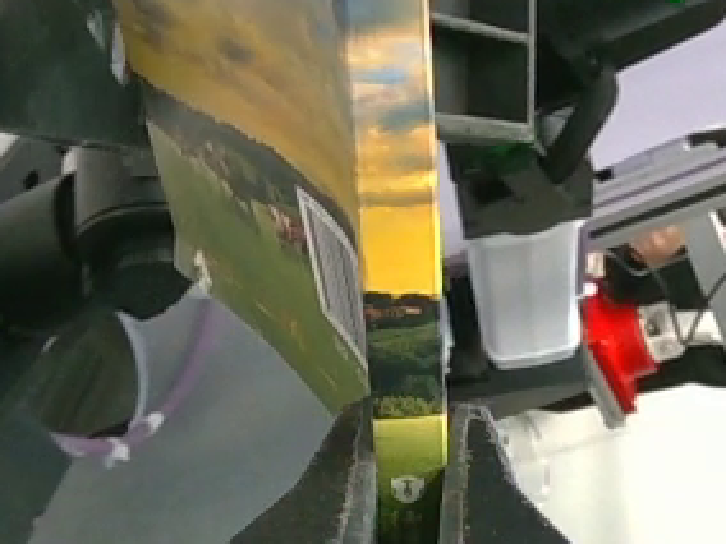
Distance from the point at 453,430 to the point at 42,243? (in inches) They're about 13.5 in apart.
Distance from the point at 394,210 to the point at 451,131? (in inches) They're about 4.7 in apart.
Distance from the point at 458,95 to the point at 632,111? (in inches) They're about 20.6 in apart.
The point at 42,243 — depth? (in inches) Somewhere near 17.3 in.
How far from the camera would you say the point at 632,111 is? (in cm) Its depth is about 72.0 cm.
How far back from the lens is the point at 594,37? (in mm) Roughly 329 mm.
